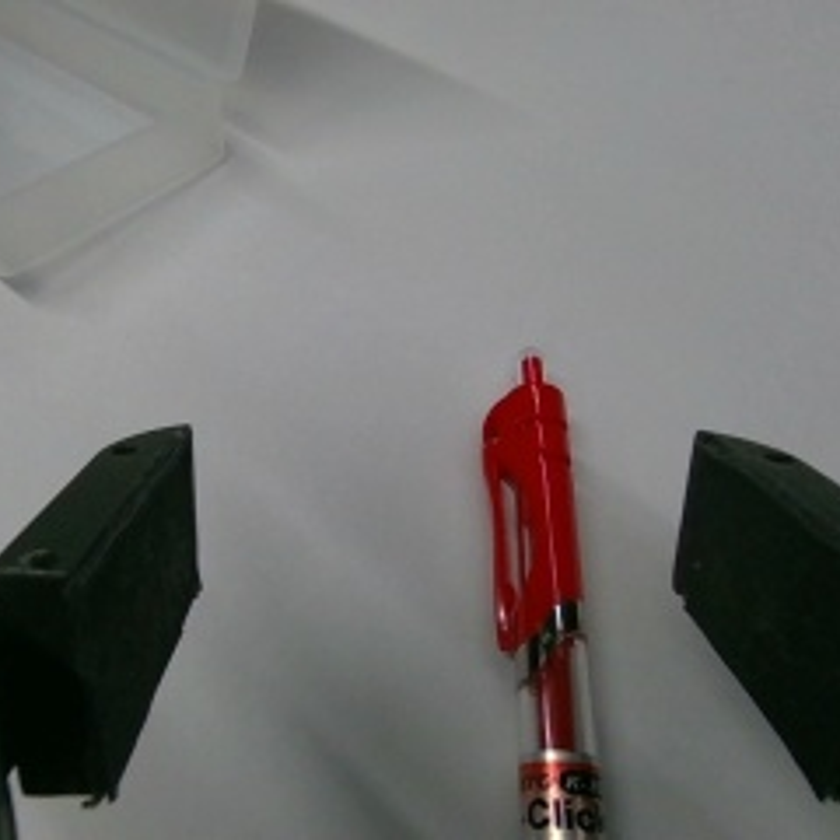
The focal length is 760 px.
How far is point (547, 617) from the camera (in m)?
0.12
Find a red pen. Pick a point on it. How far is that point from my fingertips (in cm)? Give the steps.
Where the fingertips would meet: pixel (422, 478), depth ≈ 11.2 cm
Red pen: pixel (526, 428), depth ≈ 13.8 cm
Forward = object depth - fingertip depth = 13.8 - 11.2 = 2.6 cm
Right of the fingertips ≈ 2.1 cm
Down from the fingertips ≈ -0.7 cm
Straight-line distance = sqrt(forward^2 + right^2 + down^2) = sqrt(2.6^2 + 2.1^2 + (-0.7)^2) = 3.4 cm
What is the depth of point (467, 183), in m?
0.19
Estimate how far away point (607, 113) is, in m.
0.20
